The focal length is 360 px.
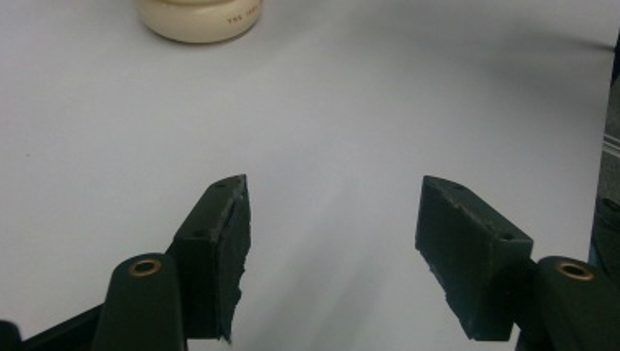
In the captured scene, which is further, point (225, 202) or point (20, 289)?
point (20, 289)

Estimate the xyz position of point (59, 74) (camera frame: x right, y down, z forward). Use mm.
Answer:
(-178, -72, 248)

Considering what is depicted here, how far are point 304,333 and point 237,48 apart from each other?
0.220 metres

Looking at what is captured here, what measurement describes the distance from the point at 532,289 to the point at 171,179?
18.6cm

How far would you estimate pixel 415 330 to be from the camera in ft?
0.559

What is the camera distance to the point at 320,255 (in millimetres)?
188

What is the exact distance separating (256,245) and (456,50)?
0.248 m

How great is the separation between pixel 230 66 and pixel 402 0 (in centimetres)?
19.5

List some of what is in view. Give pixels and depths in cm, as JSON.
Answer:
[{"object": "pot", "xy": [197, 12], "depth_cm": 25.6}]

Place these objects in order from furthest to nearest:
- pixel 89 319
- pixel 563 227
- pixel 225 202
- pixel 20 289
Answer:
pixel 563 227
pixel 20 289
pixel 225 202
pixel 89 319

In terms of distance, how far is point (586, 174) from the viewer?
0.241m

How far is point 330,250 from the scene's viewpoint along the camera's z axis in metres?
0.190

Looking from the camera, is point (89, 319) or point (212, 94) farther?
point (212, 94)

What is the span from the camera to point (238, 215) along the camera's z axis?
0.291ft

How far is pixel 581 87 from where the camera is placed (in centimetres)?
29.8

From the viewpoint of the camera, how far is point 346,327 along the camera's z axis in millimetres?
168

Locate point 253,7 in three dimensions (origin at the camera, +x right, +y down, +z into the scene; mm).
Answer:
(-44, -132, 277)

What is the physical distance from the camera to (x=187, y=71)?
262 millimetres
